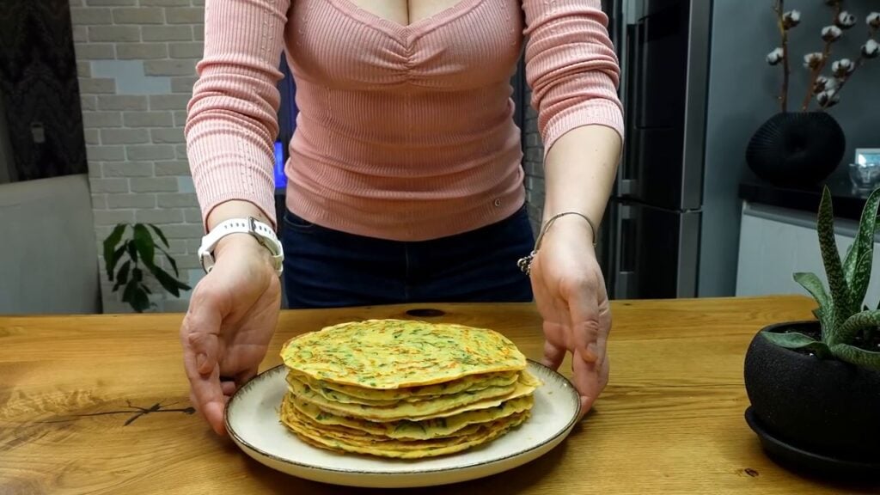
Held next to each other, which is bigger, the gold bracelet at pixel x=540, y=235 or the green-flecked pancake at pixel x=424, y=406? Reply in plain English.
The green-flecked pancake, in real size.

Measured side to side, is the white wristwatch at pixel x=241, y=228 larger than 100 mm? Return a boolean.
false

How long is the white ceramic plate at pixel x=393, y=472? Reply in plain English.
My estimate is 224 mm.

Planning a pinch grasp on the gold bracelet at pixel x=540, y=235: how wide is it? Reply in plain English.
Just about 52 mm.

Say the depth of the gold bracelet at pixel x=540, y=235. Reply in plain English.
I'd estimate 829 mm.

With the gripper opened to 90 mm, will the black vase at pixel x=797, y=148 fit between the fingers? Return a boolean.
false

